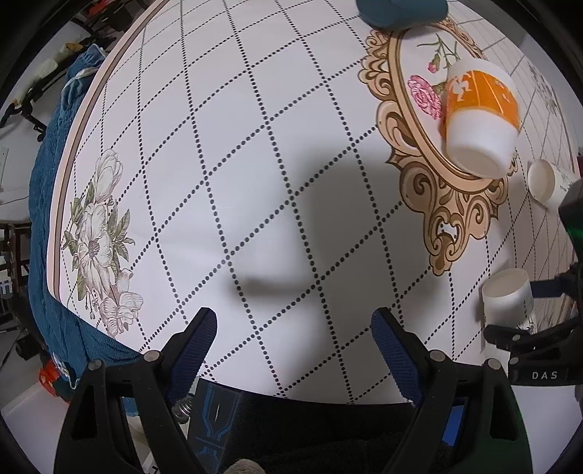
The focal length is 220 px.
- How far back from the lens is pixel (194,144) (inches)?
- 6in, roughly.
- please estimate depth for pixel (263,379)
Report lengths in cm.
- 17cm from the camera.
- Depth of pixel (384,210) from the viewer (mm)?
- Roughly 161mm.
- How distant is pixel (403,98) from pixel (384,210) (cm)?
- Just about 11cm.
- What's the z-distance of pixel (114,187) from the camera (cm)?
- Its depth is about 16cm.
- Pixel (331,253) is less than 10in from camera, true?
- yep
